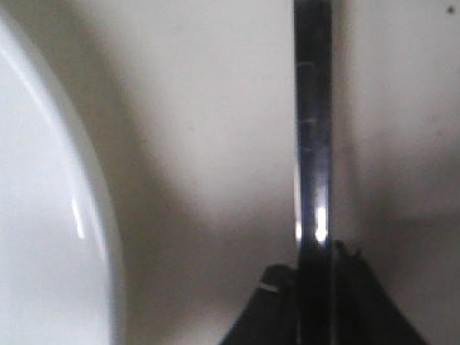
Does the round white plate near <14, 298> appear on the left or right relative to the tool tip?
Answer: Left for the round white plate near <14, 298>.
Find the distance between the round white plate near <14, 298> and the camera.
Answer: Around 13.7 centimeters.
